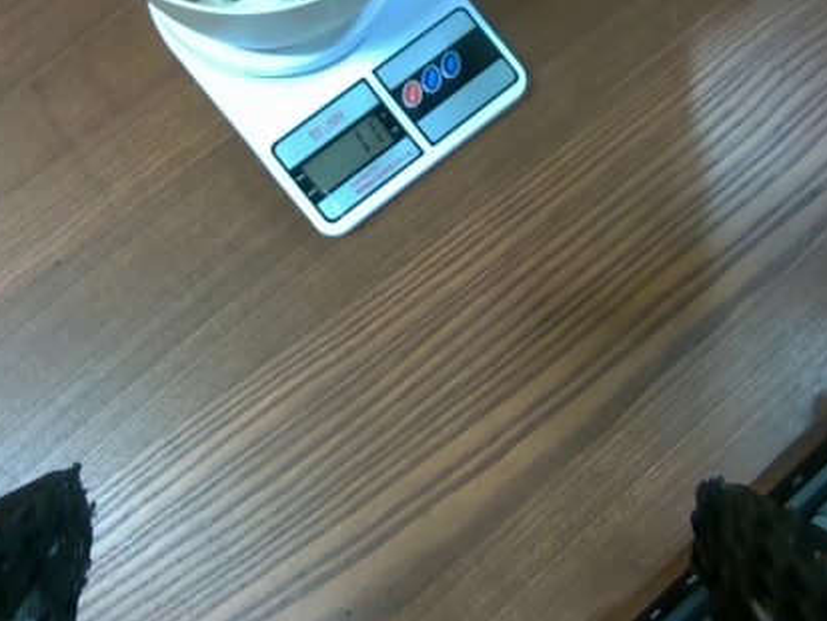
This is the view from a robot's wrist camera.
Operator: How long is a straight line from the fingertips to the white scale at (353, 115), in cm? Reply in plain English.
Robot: The white scale sits 29.7 cm from the gripper's fingertips.
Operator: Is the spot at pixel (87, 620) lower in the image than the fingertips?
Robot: Yes.
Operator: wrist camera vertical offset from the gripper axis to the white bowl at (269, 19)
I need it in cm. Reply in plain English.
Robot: In the eye-in-hand camera, the up/down gap between the gripper's aim and the white bowl is 5.0 cm up.
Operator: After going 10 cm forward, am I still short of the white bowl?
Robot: Yes.
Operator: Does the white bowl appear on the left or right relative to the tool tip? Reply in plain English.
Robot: To center on the white bowl, the arm must translate left.
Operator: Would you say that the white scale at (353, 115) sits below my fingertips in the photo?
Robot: No.
